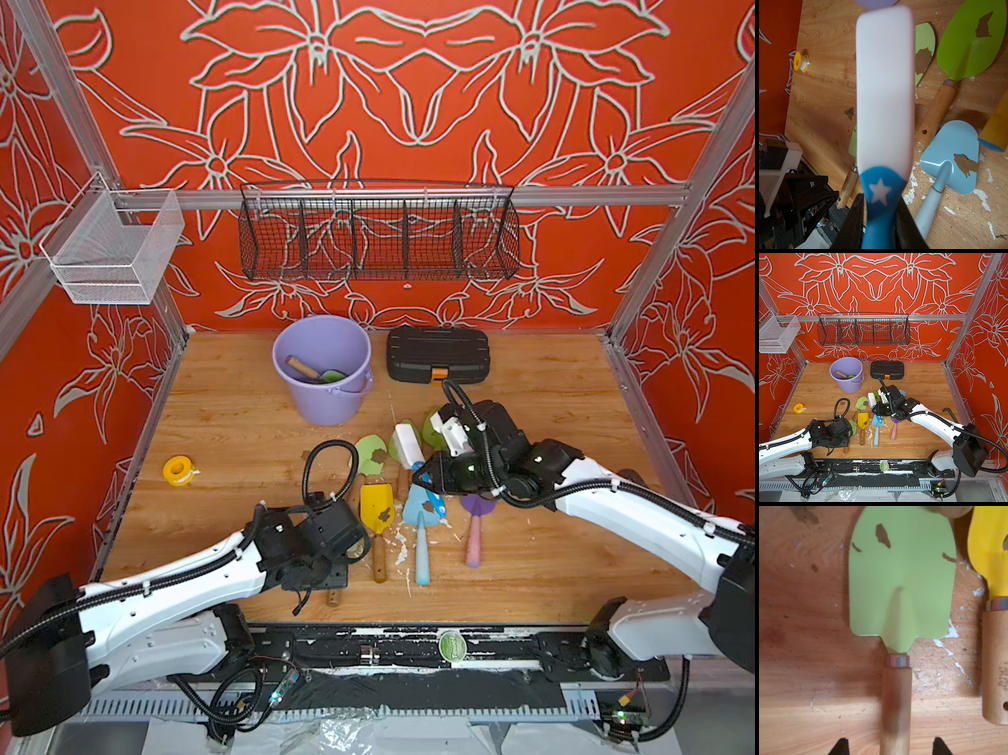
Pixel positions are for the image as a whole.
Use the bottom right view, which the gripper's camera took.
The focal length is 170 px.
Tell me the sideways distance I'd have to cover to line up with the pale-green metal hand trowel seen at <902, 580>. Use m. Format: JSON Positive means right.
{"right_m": 0.011}
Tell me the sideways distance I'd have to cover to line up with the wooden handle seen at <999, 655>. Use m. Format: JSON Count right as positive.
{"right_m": 0.082}
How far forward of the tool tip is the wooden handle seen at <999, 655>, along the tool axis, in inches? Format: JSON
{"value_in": 1.9}
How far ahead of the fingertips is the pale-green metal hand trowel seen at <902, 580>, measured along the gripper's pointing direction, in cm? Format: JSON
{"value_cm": 7.2}
